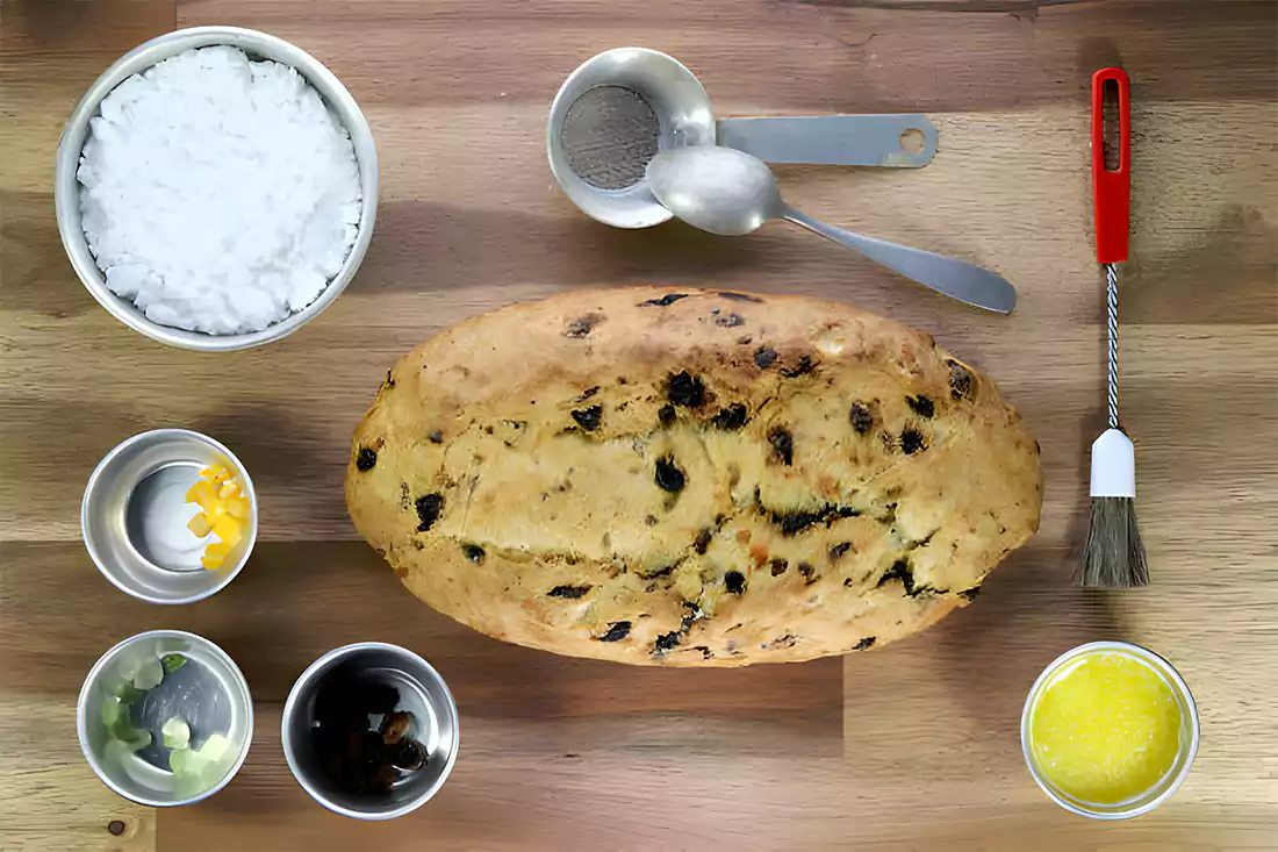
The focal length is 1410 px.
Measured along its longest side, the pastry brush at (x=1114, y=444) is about 19.3cm.
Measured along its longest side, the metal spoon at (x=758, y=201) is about 14.3cm.
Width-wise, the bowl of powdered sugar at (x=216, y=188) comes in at 11.4cm.
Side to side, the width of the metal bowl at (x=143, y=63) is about 11.5cm.
